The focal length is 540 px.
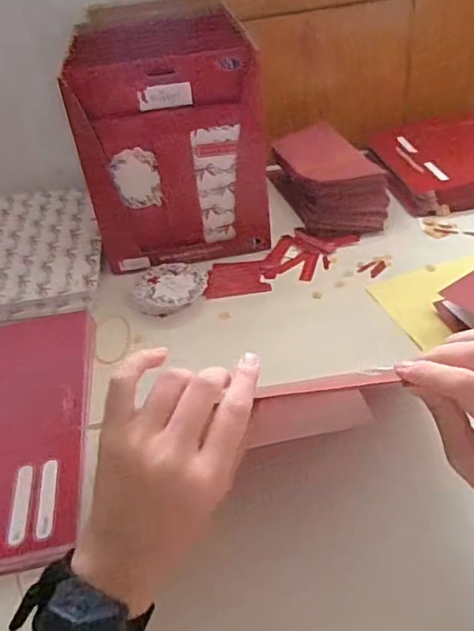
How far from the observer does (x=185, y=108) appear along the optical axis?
1.854ft

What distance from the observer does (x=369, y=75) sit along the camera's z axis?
32.56 inches

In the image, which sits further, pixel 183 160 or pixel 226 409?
pixel 183 160

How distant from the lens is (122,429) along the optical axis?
0.279 metres

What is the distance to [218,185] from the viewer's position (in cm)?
62.2

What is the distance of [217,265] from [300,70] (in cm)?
35.8

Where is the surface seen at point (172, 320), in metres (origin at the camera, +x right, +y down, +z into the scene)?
(-0.069, 0.004, 0.590)

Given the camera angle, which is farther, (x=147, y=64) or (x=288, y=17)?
(x=288, y=17)

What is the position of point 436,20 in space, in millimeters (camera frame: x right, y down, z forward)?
(308, -457, 810)

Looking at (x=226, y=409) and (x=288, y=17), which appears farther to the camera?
(x=288, y=17)

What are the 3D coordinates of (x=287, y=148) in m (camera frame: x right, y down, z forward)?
(0.073, -0.244, 0.774)

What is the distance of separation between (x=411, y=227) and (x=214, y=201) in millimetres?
260

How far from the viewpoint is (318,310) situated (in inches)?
23.27

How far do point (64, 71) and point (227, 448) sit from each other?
42.8 cm

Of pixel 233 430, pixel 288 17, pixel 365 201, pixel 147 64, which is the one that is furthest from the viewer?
pixel 288 17

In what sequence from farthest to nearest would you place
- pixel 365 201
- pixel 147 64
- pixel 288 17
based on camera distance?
1. pixel 288 17
2. pixel 365 201
3. pixel 147 64

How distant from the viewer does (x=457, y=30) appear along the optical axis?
823 millimetres

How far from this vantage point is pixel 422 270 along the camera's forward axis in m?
0.620

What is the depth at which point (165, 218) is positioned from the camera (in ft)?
2.068

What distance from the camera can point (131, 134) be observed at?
0.571 m

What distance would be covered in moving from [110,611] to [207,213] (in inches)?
18.39

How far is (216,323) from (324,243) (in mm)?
191

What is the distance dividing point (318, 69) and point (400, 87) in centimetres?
14.4
